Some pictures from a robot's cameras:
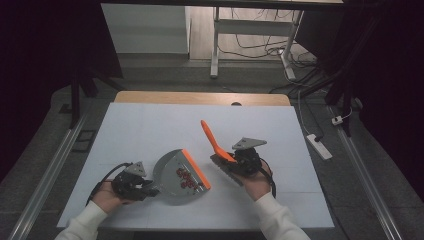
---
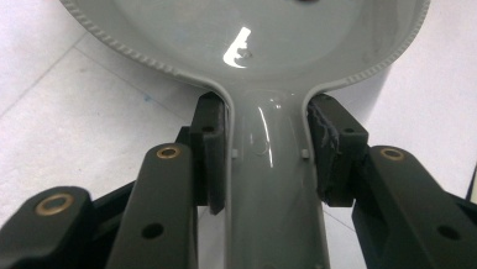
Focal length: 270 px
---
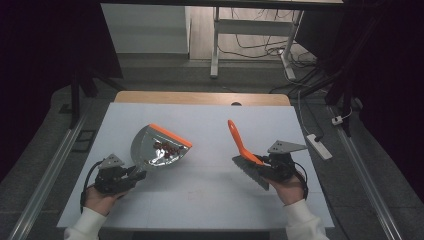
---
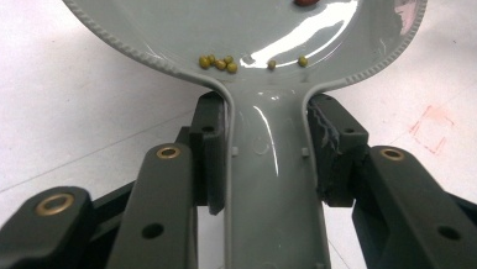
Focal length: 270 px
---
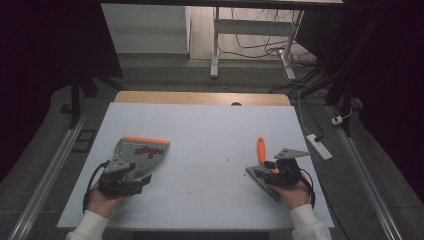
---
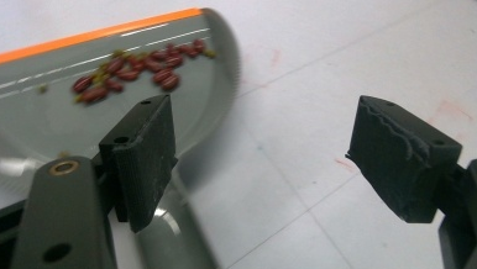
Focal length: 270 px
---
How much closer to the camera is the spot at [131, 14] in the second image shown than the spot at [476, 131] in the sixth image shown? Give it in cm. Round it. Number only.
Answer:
8
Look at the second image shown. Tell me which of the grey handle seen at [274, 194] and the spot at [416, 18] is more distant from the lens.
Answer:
spot at [416, 18]
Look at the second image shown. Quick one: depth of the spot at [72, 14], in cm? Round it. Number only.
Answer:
9
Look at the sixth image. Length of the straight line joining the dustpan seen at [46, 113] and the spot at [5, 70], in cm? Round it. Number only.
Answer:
5
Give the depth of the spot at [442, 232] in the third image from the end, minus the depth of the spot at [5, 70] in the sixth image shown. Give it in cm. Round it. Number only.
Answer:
-14
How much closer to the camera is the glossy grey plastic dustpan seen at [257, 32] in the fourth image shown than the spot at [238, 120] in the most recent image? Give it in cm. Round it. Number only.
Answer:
6
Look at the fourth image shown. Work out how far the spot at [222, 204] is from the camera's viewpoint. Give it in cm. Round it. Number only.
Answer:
8
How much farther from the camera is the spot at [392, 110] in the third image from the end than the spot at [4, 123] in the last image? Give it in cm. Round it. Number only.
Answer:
4
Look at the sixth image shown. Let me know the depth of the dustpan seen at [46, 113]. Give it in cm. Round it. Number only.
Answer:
18
